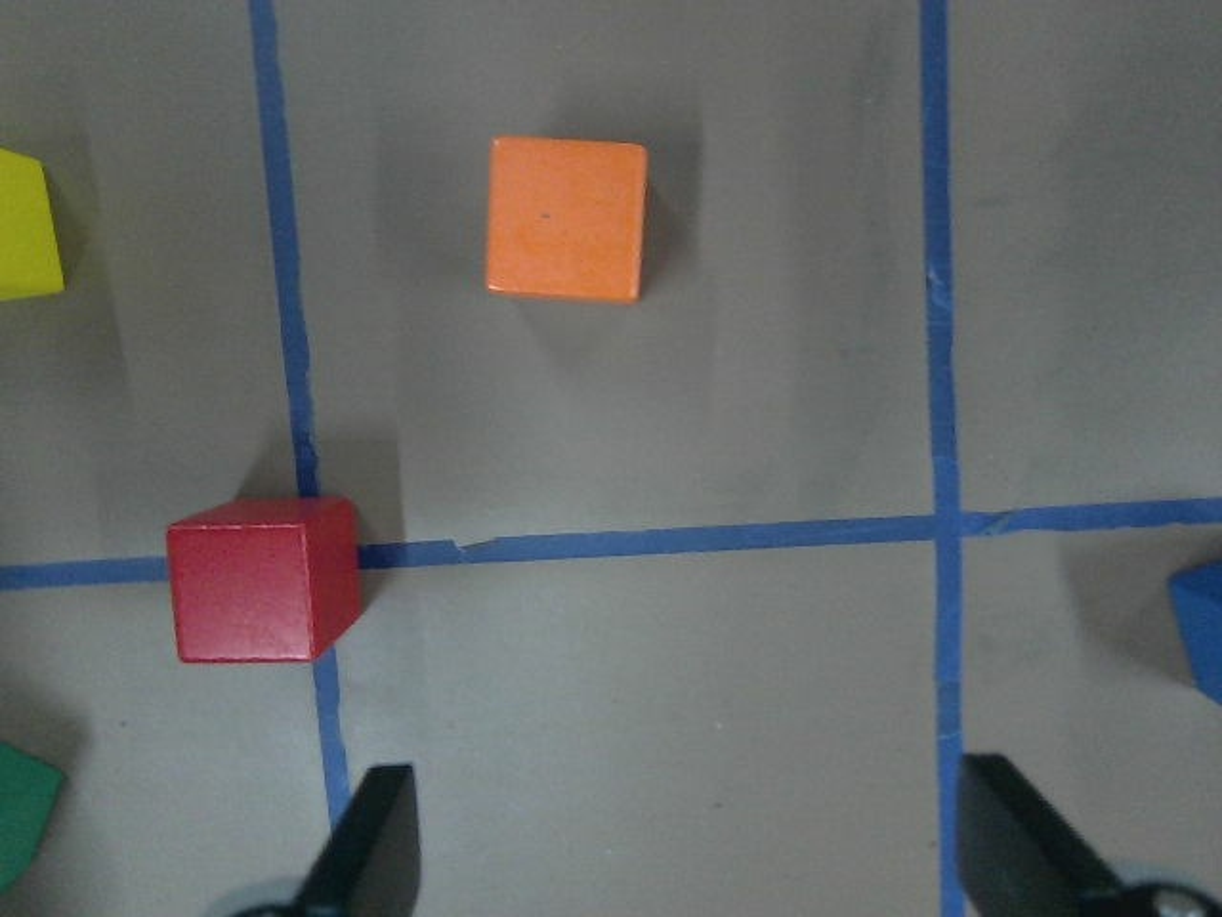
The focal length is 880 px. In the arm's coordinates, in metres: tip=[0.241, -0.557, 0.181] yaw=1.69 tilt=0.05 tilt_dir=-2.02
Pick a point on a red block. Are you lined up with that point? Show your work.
Red block: pixel (264, 577)
Spot straight below the gripper: (666, 575)
Offset right in the picture ≈ -0.137 m
Offset up in the picture ≈ 0.011 m
Picture right, in the arm's axes = (cos(yaw), sin(yaw)) = (cos(1.69), sin(1.69)) = (-0.119, 0.993)
Picture up, in the arm's axes = (-sin(yaw), cos(yaw)) = (-0.993, -0.119)
Move = offset right · picture right + offset up · picture up = -0.137 · (-0.119, 0.993) + 0.011 · (-0.993, -0.119) = (0.005, -0.137) m
Goal = tip + move = (0.241, -0.557) + (0.005, -0.137) = (0.246, -0.694) m
Distance to move = √(0.005² + (-0.137)²) = 0.137 m
Lined up (within 0.02 m)? 0.137 ≥ 0.02, so no
